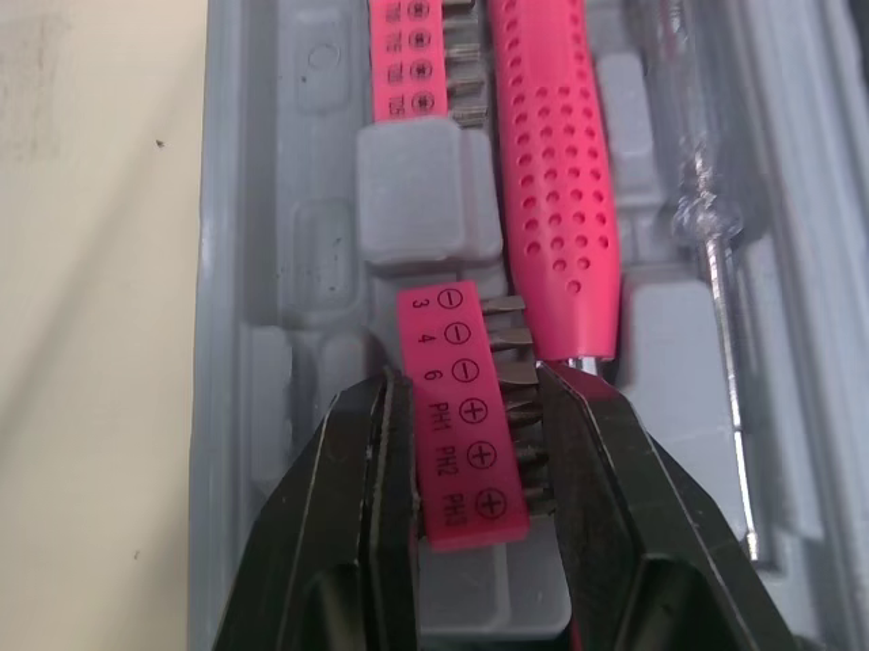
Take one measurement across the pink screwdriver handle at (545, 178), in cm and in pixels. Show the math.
True span ≈ 2.1 cm
Edge pixels: (504, 182), (608, 174)
Span in pixels = sqrt((608 - 504)^2 + (182 - 174)^2) = 104 px
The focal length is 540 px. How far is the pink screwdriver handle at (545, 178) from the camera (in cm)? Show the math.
Depth = focal length * true span / span in pixels = 540 * 2.1 / 104 = 10.9 cm
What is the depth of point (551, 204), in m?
0.105
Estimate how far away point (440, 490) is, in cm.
8.9
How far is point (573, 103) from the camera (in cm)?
10.9
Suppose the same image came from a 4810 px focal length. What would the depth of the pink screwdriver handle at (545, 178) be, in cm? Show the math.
Depth = focal length * true span / span in pixels = 4810 * 2.1 / 104 = 97.1 cm
